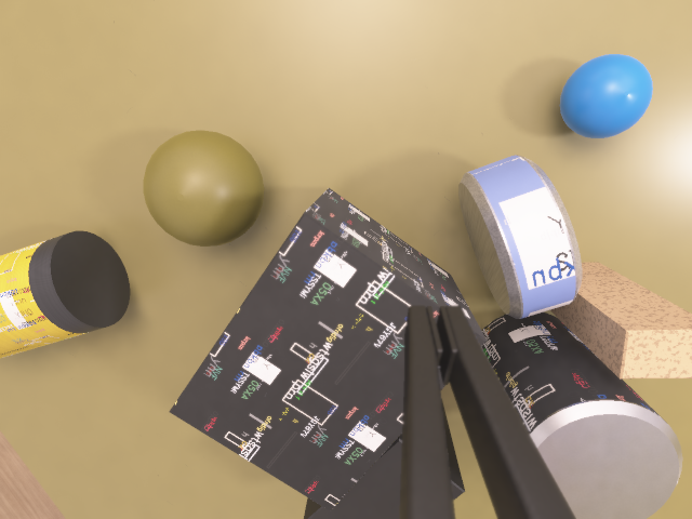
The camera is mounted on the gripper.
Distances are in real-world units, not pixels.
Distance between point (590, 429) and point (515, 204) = 0.105 m
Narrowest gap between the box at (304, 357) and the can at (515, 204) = 0.018 m
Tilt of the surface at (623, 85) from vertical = 79°
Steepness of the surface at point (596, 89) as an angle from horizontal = 38°
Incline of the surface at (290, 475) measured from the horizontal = 0°
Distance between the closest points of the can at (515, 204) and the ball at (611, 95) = 0.034 m
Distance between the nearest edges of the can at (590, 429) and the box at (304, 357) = 0.041 m
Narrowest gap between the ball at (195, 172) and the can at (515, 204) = 0.112 m
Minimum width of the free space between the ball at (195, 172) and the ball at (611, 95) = 0.173 m
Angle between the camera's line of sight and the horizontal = 73°
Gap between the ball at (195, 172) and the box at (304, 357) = 0.024 m
